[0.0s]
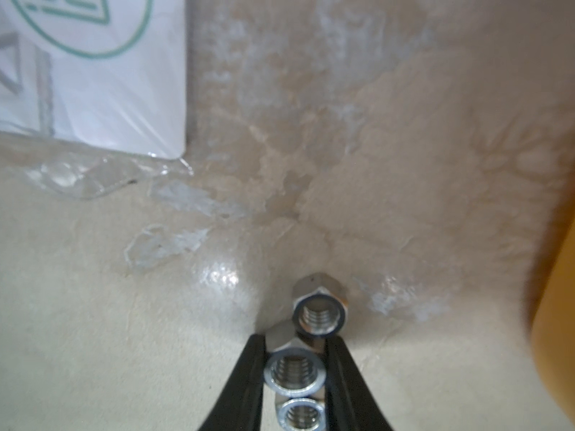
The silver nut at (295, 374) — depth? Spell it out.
Nine centimetres
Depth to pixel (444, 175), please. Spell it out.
Seven centimetres
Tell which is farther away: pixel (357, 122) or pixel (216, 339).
Pixel (216, 339)
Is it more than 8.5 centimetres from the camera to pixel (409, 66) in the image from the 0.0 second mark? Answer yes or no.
No
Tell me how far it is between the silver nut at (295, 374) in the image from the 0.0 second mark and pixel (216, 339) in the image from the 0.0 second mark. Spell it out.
Four centimetres
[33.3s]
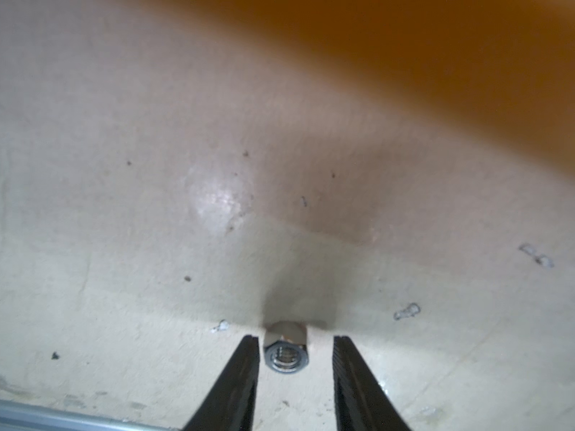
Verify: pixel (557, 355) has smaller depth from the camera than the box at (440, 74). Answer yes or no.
No
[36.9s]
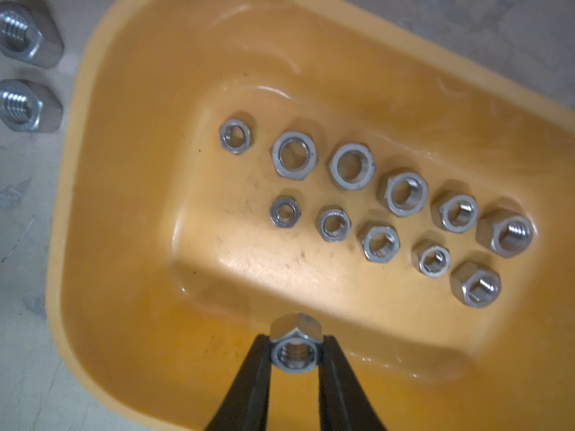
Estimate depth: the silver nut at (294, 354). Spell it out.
Nine centimetres
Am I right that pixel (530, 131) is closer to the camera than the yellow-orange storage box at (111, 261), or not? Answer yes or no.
Yes
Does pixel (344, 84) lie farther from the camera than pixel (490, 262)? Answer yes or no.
No
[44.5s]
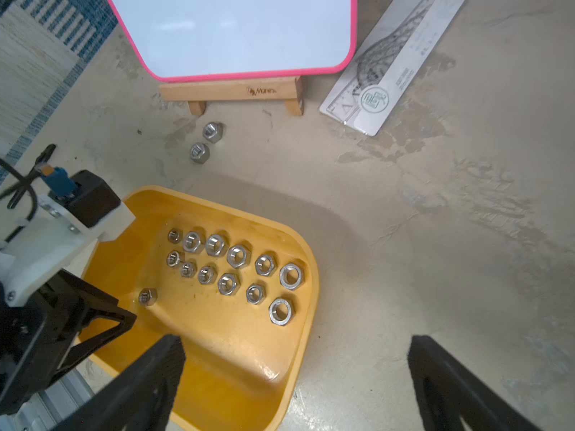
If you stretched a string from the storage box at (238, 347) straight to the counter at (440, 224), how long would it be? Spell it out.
Twenty-four centimetres
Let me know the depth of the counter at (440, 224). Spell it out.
Twenty-four centimetres
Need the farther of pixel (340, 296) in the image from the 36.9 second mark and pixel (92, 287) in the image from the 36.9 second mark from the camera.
Pixel (340, 296) in the image from the 36.9 second mark
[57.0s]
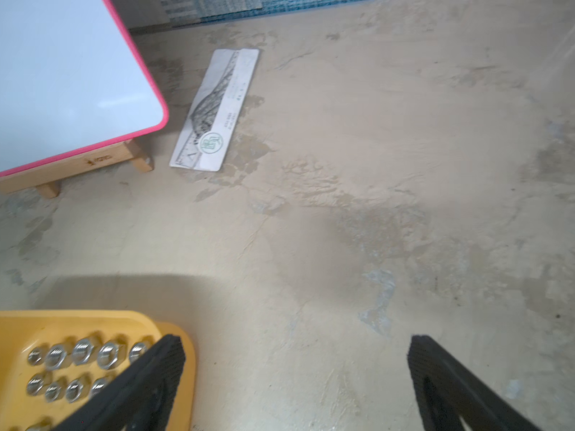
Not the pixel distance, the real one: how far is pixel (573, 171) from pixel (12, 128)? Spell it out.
Sixty-three centimetres
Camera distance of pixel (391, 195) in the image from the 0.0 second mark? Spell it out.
Eight centimetres
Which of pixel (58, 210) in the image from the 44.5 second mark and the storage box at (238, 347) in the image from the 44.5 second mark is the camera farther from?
The storage box at (238, 347) in the image from the 44.5 second mark
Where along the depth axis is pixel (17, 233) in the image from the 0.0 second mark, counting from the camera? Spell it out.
Nine centimetres
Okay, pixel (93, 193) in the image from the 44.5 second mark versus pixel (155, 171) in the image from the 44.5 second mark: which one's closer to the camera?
Pixel (93, 193) in the image from the 44.5 second mark
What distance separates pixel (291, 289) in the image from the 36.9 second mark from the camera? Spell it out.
Sixteen centimetres
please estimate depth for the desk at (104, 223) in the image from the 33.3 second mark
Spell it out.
Nine centimetres
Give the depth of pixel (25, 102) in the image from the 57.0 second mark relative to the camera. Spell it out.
Twenty-eight centimetres
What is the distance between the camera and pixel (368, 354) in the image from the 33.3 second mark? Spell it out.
Eleven centimetres
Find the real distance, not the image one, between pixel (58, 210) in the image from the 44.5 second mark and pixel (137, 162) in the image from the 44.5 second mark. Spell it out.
Twenty-four centimetres
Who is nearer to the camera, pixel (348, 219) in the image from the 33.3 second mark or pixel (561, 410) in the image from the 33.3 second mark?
Pixel (348, 219) in the image from the 33.3 second mark
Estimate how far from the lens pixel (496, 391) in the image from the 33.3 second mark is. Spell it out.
Eleven centimetres
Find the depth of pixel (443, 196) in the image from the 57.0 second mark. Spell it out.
Twenty-six centimetres
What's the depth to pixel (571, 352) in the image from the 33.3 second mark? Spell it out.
Ten centimetres
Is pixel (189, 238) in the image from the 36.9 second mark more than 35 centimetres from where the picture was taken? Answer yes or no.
No
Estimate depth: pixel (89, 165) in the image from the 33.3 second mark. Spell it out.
Nine centimetres
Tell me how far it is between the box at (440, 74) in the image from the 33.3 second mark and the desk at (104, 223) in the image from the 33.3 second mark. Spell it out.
Twelve centimetres
